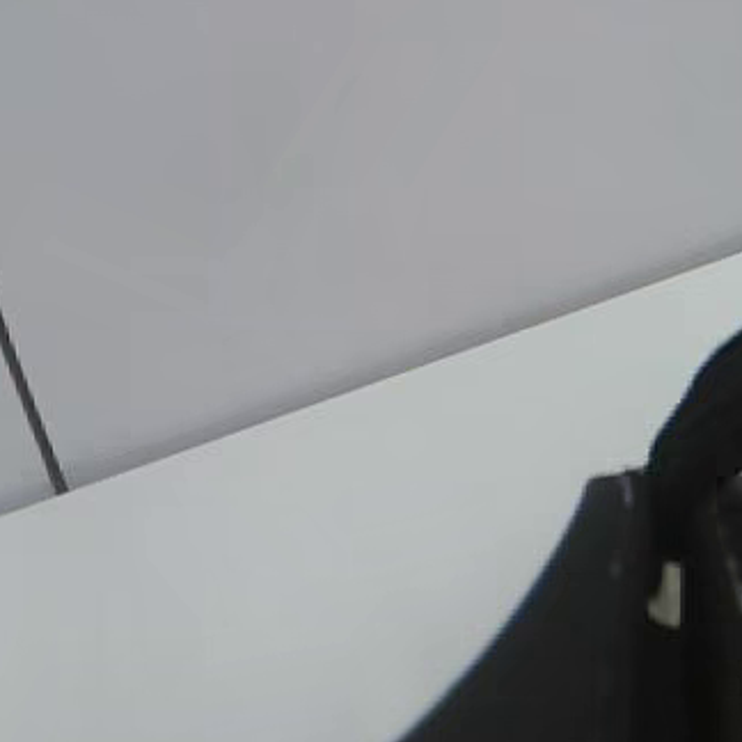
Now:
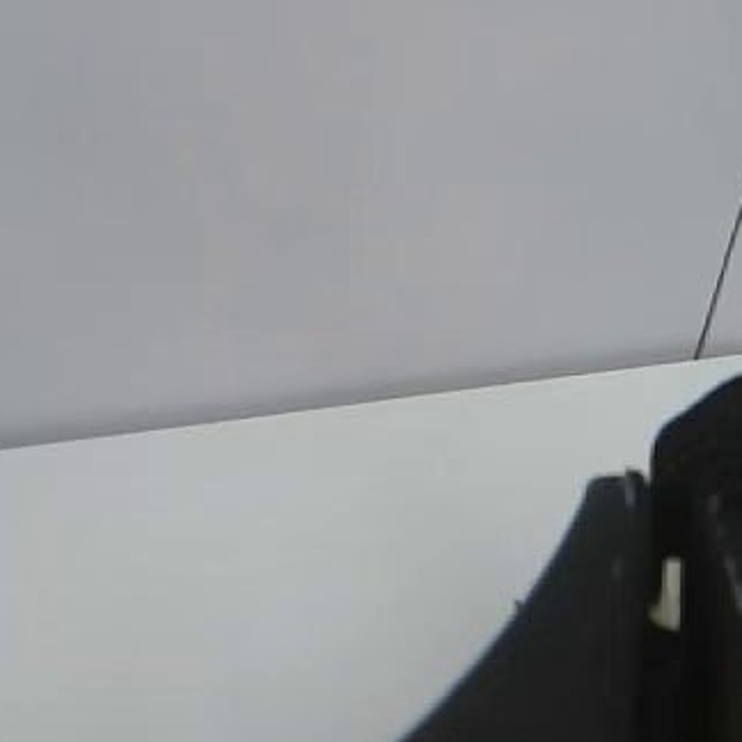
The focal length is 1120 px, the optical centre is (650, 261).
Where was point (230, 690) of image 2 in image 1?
[417, 636]
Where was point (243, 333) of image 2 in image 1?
[350, 302]
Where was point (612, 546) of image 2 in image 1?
on the gripper
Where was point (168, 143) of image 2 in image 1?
[225, 130]
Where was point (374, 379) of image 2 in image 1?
[488, 320]
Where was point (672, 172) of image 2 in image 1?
[731, 42]
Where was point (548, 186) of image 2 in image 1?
[609, 86]
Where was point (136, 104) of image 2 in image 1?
[184, 98]
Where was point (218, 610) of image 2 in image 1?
[390, 565]
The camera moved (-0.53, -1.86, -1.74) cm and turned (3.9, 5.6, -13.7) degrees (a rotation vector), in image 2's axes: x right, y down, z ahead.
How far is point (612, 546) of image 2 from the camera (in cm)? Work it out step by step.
Same point in image 1: it moves with the camera, so can't triangulate
Estimated depth ≈ 9.9 cm
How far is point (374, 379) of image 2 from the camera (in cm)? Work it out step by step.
Same point in image 1: (488, 320)
Lens distortion: small
Without the rotation = (488, 320) rotated by (-3.9, -5.6, 13.7) degrees = (355, 344)
Parallax in y = 344 - 379 = -35 px
Pixels from centre = 344 - 261 = 83 px
Depth = (focal length · move down - pixels from centre · move ahead) / parallax = (1120 · (-1.86) - 83 · (-1.74)) / (-35) = (-2083.2 - (-144.42)) / (-35) = -1938.78 / (-35) = 55.4 cm
